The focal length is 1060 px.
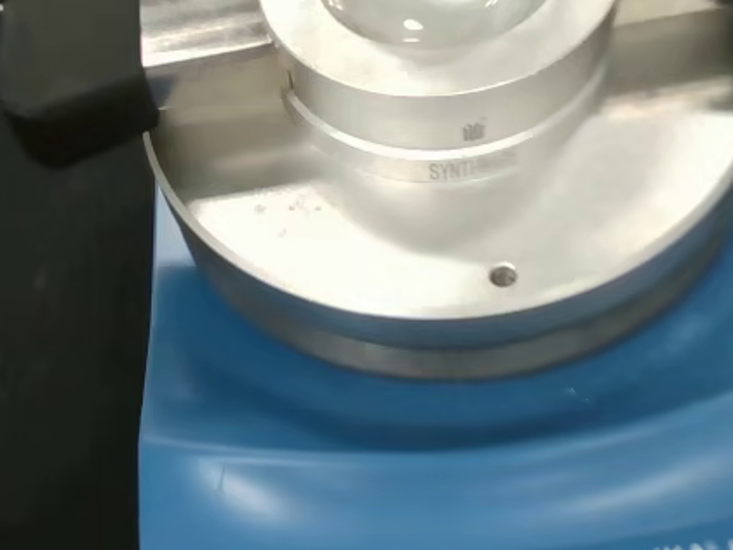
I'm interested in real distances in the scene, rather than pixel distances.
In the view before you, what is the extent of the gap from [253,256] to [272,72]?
0.04 m

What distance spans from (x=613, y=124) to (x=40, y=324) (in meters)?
0.18

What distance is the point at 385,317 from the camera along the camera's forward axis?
0.23 metres

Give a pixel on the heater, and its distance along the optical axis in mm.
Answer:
(505, 458), 243 mm

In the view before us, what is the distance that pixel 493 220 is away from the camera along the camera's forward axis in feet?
0.79

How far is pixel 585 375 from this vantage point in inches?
9.98

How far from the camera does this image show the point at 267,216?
0.808ft

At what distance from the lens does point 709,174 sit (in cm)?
23.7

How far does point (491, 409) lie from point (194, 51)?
0.353 ft

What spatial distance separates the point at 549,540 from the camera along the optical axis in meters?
0.23

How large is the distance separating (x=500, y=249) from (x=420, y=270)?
0.02 meters

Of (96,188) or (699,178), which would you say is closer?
(699,178)

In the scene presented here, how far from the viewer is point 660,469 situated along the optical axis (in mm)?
240

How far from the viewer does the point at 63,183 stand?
353 millimetres

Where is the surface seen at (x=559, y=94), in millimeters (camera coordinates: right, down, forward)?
(42, -39, 230)

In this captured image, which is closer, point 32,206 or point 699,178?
point 699,178

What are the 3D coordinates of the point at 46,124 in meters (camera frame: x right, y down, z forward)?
(-0.070, -0.033, 0.233)
